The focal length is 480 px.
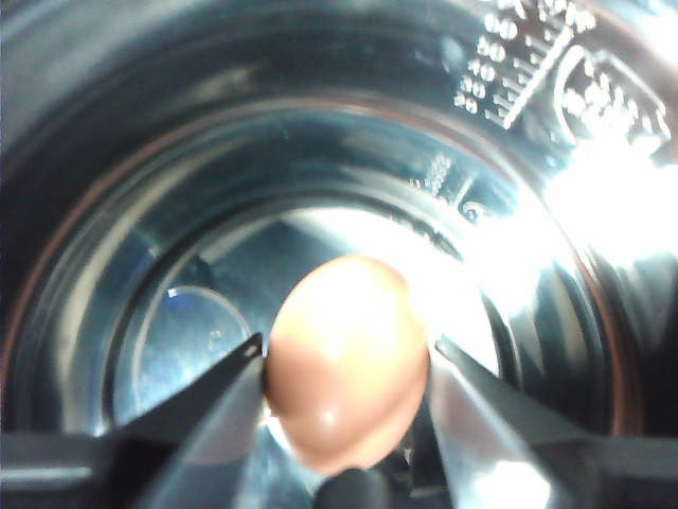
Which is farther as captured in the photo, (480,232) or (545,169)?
(480,232)

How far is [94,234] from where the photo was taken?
0.570 ft

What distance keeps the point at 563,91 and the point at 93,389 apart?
181 millimetres

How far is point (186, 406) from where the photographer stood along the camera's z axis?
0.093 meters

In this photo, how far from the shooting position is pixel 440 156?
0.174m

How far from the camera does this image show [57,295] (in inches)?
6.66

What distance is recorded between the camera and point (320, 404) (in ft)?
0.377

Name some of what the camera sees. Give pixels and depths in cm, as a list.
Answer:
- egg (346,358): 11.8 cm

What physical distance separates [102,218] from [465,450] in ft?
0.472

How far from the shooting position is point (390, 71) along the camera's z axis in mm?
152

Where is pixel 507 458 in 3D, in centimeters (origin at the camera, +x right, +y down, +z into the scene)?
(3.1, 4.0, 9.2)

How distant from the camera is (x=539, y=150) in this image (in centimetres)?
14.3

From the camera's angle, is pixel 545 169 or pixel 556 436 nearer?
pixel 556 436

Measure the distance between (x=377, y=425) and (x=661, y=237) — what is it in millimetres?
87

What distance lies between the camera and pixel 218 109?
16.8cm

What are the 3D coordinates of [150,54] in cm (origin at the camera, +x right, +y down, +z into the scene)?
(-5.8, -5.8, 14.1)

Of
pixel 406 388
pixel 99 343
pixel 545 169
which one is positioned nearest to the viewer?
pixel 406 388

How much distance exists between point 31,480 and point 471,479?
8.6 centimetres
